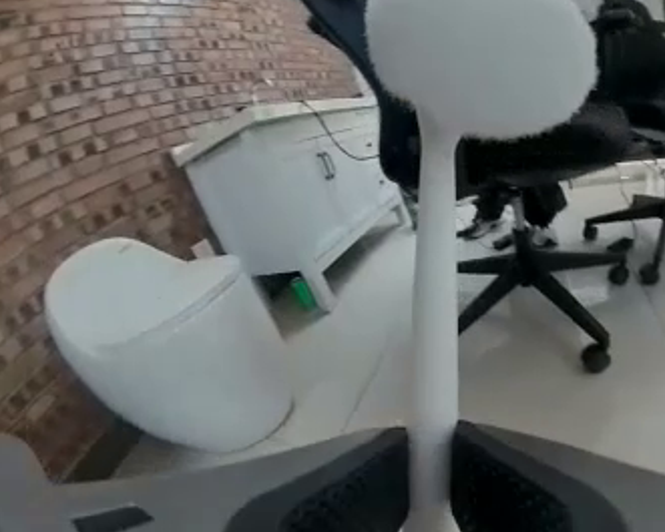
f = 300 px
How far does the camera sit from the surface at (x=372, y=231) in meters? No need to be exact. Return JSON. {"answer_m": 2.0}
How far does the camera sit from the surface at (x=629, y=173) in meters? No need to be exact. Return JSON. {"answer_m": 1.3}
How far does the camera sit from the surface at (x=228, y=83) in meters? No need to be exact. Return JSON. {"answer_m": 1.5}
How far does the camera sit from the surface at (x=563, y=131) in meters? No need to be exact. Return JSON. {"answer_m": 0.3}
How far does the camera sit from the surface at (x=661, y=63) in meters? No need to be exact. Return JSON. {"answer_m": 0.5}
